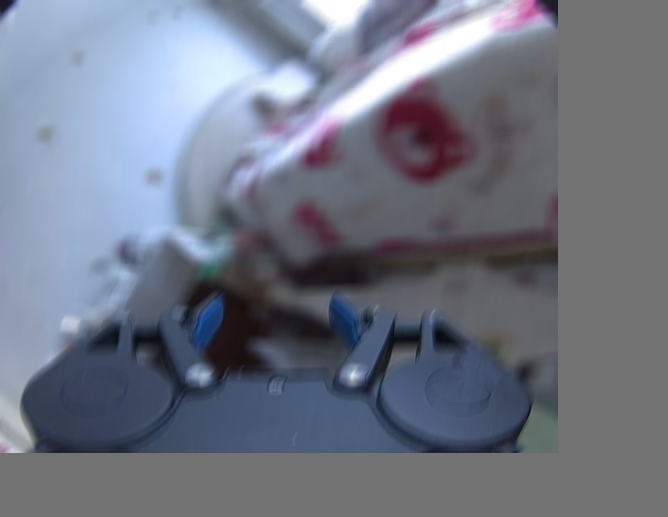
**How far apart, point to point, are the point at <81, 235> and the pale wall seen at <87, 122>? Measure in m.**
The real-world distance between the point at <81, 235> and the pale wall seen at <87, 122> is approximately 0.73 m.

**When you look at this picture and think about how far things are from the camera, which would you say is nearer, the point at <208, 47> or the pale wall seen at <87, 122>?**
In the depth comparison of the point at <208, 47> and the pale wall seen at <87, 122>, the closer one is the pale wall seen at <87, 122>.

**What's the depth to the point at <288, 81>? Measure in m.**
From the viewpoint of this photo, the point at <288, 81> is 1.58 m away.

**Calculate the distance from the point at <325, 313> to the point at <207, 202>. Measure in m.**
The Euclidean distance from the point at <325, 313> to the point at <207, 202> measures 1.03 m.

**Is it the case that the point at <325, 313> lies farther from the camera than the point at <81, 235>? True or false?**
false

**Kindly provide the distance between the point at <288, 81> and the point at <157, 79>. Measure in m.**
The distance from the point at <288, 81> to the point at <157, 79> is 0.94 m.

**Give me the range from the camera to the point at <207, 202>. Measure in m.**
Looking through the camera, the point at <207, 202> is about 1.58 m away.

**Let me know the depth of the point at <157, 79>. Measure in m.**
Seen from the camera, the point at <157, 79> lies at a depth of 1.43 m.

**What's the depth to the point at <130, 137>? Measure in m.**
From the lens, the point at <130, 137> is about 1.39 m away.

